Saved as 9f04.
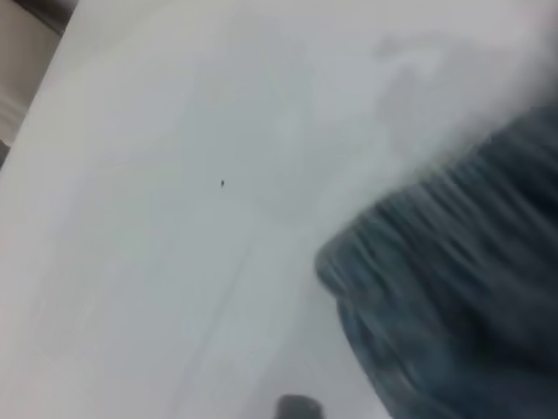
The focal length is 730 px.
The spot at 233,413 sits 37.5 cm from the camera.
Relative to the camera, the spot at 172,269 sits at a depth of 47.0 cm.
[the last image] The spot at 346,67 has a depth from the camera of 42.1 cm.
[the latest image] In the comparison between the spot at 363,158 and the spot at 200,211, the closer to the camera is the spot at 363,158.
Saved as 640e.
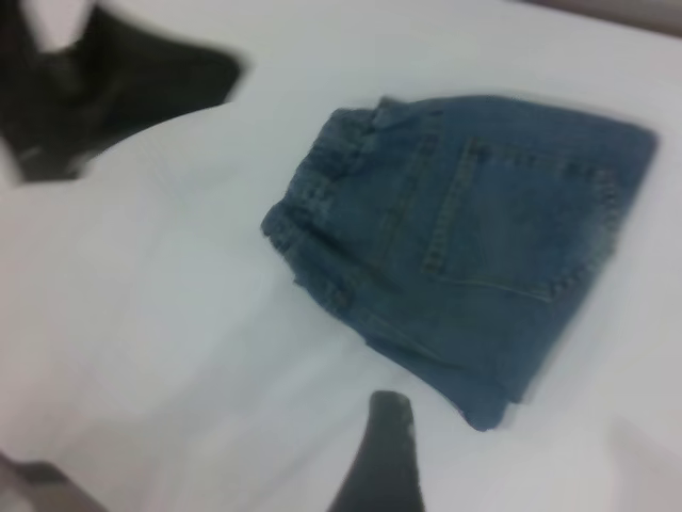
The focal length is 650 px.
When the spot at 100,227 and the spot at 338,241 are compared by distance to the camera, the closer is the spot at 338,241.
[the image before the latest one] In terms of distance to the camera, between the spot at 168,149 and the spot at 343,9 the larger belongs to the spot at 168,149.
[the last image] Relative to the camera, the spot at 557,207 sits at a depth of 51.9 cm.
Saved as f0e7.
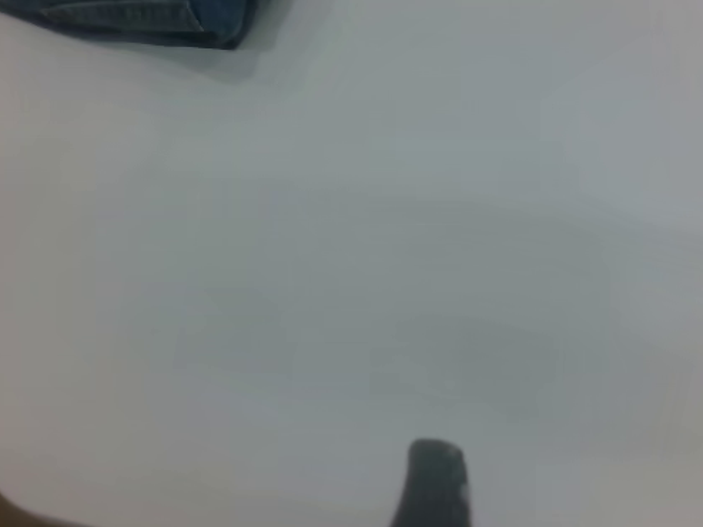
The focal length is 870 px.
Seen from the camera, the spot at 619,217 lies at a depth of 47.6 cm.
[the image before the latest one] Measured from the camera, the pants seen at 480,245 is 53.4 cm away.
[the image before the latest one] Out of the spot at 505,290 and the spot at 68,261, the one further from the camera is the spot at 68,261.
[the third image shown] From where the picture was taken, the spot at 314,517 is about 41.3 cm away.
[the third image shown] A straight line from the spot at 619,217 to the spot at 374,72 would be 17.3 cm long.
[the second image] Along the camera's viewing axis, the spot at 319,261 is 58.6 cm out.
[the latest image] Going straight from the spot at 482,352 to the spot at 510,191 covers 9.9 cm.
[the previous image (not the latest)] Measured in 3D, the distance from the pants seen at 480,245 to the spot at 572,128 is 12.5 cm.
